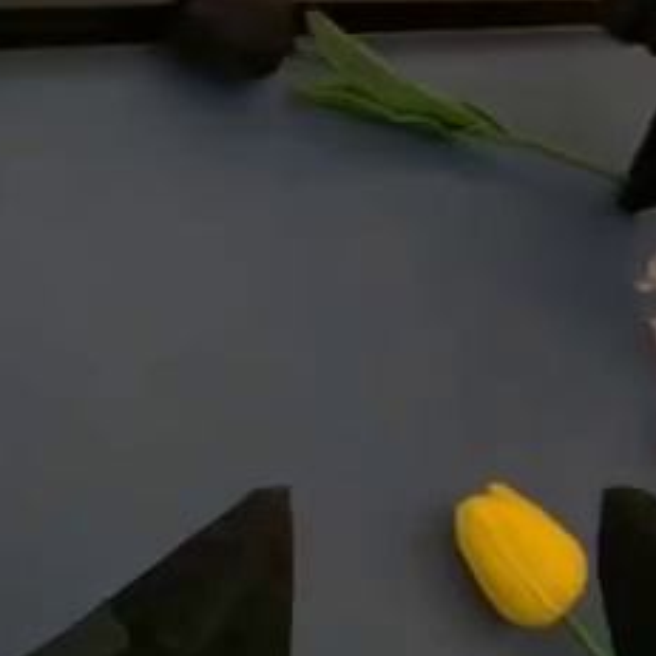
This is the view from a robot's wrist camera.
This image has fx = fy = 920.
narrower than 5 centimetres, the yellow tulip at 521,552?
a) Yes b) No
a)
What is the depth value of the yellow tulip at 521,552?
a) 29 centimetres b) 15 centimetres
a)
